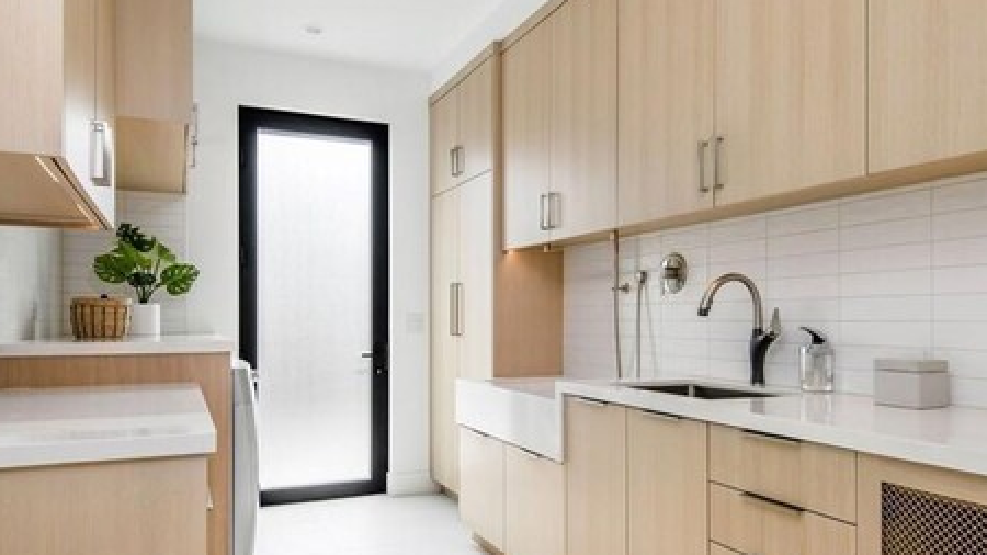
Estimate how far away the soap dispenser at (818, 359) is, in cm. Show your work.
Edge pixels: (815, 328), (815, 392)
Physical size: about 19.8 cm
Size in pixels = 392 - 328 = 64 px
Focal length: about 710 px
Distance = focal length * physical size / size in pixels = 710 * 19.8 / 64 = 219.7 cm
